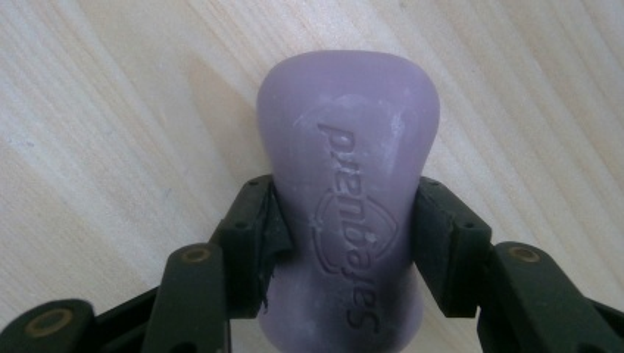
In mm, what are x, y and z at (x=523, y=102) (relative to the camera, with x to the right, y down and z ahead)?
(79, -27, 118)

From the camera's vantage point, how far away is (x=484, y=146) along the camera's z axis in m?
0.12

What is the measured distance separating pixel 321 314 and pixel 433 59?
0.301 ft

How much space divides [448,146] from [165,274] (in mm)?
103

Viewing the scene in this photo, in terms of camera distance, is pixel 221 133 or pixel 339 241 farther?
pixel 221 133

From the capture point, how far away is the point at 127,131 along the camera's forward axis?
0.11 m

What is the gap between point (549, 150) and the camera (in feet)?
0.40

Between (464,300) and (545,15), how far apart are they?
0.10m

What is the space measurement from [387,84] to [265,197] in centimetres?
4.2

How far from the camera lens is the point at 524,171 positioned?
4.86 inches

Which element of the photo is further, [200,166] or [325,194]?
[200,166]

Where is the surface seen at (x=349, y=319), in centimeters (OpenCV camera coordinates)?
(1.0, 3.7, 8.2)

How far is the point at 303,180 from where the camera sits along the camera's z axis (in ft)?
0.26

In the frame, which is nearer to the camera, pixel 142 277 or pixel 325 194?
pixel 325 194

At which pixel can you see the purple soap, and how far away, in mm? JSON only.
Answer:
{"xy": [351, 191], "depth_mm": 79}

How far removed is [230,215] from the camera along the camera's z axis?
7.5cm

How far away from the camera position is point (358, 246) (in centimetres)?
8.1

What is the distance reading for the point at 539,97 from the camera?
0.12 meters
